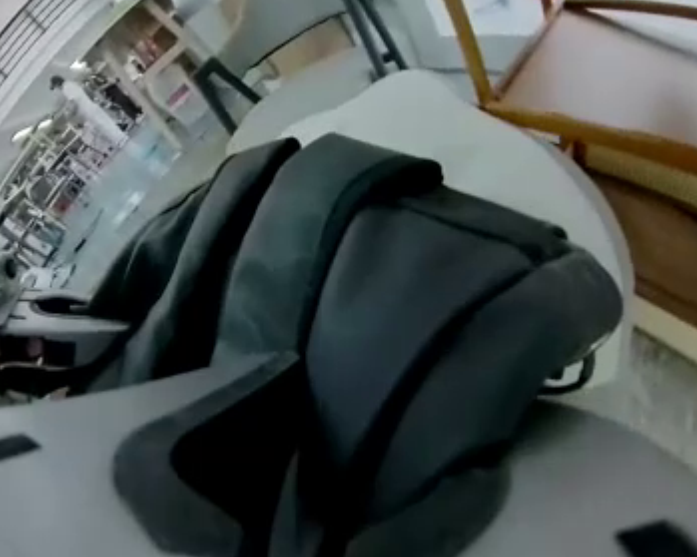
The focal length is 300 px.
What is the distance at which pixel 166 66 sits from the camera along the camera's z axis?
1.422 metres

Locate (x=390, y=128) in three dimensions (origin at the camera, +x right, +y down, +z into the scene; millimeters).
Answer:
(65, -212, 398)

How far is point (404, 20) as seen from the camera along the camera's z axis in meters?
0.571

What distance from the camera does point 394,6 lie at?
21.58 inches

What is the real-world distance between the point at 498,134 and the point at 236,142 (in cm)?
63.3

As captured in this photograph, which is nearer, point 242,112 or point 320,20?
point 320,20

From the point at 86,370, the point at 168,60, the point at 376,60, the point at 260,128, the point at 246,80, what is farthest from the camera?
the point at 246,80

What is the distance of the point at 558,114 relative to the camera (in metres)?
0.254

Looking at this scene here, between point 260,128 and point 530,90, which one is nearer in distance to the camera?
point 530,90

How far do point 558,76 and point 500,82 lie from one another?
7.3cm

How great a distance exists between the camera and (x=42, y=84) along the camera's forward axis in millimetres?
3221

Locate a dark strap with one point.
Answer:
(266, 536)

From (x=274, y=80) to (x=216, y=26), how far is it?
44.5 cm

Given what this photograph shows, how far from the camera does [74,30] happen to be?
2985 mm

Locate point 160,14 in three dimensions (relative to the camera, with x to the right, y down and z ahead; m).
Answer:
(-0.907, -1.250, 0.933)

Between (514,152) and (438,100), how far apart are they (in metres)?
0.119

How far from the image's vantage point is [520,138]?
27.9cm

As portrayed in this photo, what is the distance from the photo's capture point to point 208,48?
3.879 feet
